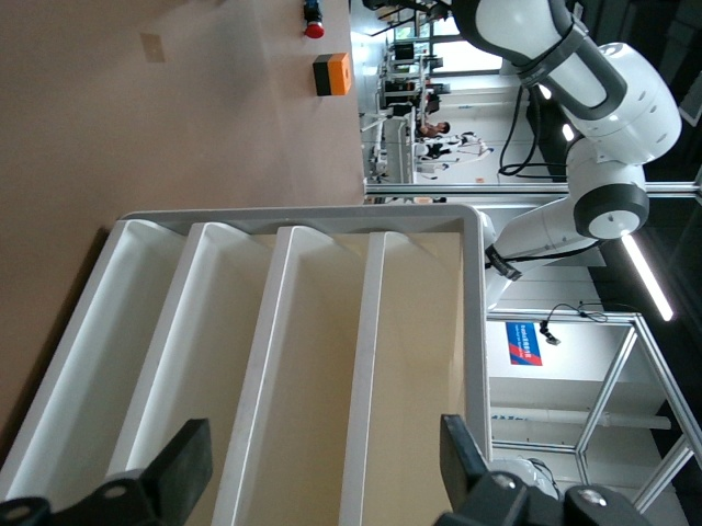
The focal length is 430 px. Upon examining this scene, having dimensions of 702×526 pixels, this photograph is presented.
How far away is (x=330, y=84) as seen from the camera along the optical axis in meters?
0.913

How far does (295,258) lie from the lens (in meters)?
0.306

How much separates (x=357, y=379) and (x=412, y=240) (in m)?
0.110

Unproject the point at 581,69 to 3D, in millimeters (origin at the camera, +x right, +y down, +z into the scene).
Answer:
(252, -220, 466)

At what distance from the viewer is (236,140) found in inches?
22.19

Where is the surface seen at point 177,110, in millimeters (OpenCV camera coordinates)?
(-180, -160, 430)

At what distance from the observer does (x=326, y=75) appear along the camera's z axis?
0.903 meters

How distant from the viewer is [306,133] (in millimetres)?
874

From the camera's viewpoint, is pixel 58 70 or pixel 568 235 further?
pixel 568 235

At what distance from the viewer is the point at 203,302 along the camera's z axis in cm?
30.6

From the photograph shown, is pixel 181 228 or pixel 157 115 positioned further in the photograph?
pixel 157 115

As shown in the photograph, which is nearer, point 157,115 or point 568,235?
point 157,115

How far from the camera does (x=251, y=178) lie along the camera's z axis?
2.009 ft

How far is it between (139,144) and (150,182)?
0.114 ft

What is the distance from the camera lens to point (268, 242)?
1.075 ft

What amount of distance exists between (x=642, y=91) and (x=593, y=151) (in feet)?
0.424

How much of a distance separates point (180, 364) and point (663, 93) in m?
0.617
